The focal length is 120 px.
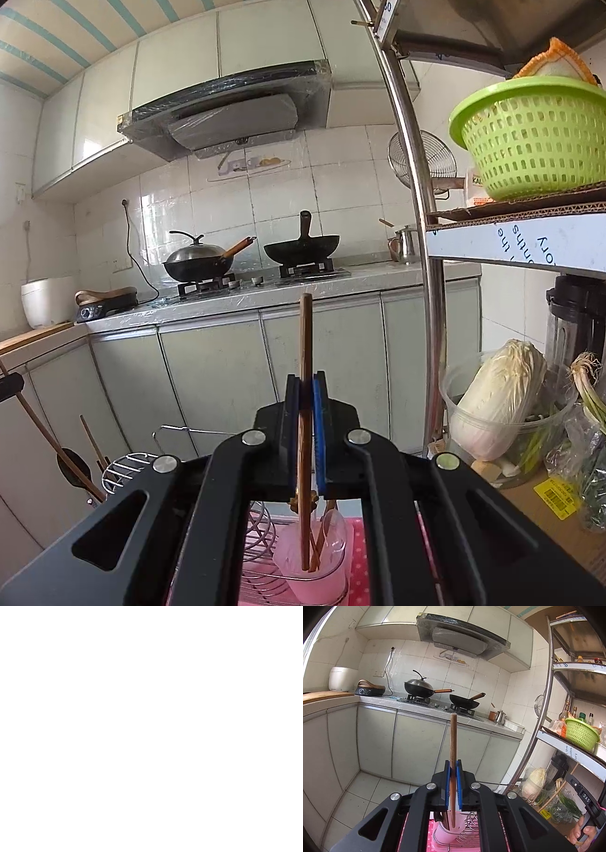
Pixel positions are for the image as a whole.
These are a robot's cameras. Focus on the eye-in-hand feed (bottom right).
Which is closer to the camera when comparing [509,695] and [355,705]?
[355,705]

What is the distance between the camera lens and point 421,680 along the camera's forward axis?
40.30 inches

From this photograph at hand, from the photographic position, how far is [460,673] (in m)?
1.29

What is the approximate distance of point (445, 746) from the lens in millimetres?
943

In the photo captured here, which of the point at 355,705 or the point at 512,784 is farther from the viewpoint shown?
the point at 355,705

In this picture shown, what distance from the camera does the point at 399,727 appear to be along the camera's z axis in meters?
0.83

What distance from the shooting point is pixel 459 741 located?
94.5 cm

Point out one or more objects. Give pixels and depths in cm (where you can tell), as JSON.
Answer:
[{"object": "wire dish rack", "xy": [471, 831]}, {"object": "pink cup", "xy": [442, 834], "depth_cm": 21.4}, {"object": "wooden chopstick", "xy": [453, 742], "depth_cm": 10.8}]

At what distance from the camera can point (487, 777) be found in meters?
1.14

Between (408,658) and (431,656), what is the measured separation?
0.934ft

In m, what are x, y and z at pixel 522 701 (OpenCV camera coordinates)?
(0.785, -0.374, 1.120)

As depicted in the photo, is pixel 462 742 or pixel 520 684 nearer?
pixel 462 742

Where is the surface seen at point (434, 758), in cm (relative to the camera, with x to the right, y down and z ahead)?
(-16.1, 20.1, 96.1)

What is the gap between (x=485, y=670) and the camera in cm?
131.9

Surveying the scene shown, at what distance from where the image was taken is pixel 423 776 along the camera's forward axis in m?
1.01

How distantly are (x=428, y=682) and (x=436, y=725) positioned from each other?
0.69 m

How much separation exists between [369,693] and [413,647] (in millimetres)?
843

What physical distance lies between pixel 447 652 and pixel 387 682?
817 mm
